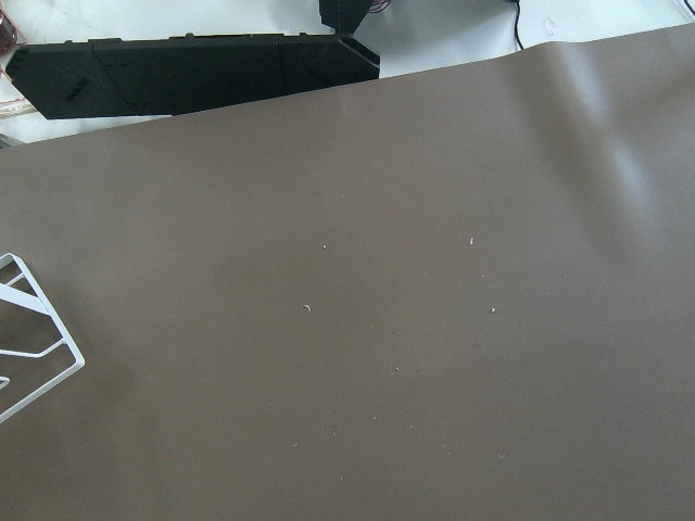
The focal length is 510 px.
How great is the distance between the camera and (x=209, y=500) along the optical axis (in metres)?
0.432

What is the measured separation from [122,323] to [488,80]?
18.00 inches

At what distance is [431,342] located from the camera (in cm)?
47.6

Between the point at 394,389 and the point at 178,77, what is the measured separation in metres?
0.397

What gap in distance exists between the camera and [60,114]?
59.7 cm

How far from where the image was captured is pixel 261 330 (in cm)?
47.4

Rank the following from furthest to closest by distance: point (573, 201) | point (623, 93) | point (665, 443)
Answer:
point (623, 93) → point (573, 201) → point (665, 443)

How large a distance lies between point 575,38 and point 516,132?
0.903ft

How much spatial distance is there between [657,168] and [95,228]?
0.584m

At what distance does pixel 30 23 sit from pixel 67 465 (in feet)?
1.956

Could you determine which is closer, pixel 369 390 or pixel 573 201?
pixel 369 390

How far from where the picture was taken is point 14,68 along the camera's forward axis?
0.520m

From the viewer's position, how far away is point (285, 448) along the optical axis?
1.462 feet

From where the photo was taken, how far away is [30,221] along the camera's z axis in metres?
0.497

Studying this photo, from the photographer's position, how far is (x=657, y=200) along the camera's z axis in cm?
52.6

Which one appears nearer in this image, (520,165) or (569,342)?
(569,342)

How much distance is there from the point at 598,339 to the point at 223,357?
355 millimetres

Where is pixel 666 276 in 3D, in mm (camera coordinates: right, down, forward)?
(317, 13, 502)

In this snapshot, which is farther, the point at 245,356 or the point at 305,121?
the point at 305,121

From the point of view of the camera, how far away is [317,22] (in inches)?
27.21

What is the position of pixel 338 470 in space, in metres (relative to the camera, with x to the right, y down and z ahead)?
(-0.009, 0.181, 0.442)

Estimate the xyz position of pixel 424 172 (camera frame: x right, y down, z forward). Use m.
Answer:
(0.079, -0.095, 0.526)

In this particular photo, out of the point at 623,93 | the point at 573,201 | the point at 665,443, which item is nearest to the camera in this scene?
the point at 665,443
